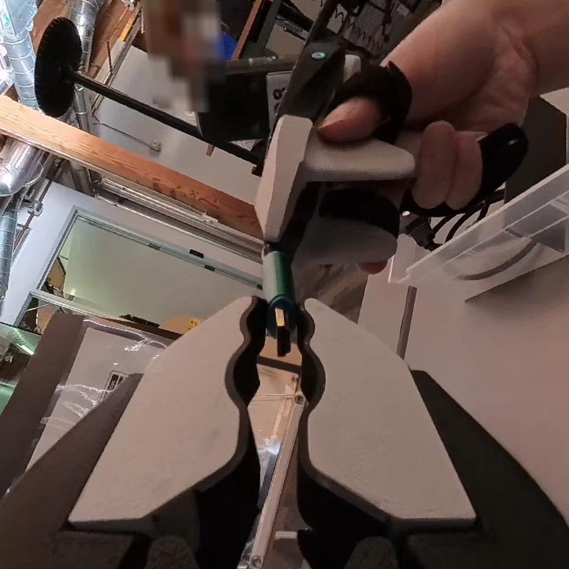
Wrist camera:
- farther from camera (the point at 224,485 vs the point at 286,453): point at 286,453
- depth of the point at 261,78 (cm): 26
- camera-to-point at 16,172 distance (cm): 303
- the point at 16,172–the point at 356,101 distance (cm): 354
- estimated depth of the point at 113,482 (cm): 7
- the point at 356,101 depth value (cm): 18
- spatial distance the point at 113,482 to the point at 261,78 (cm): 25
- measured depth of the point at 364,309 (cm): 76
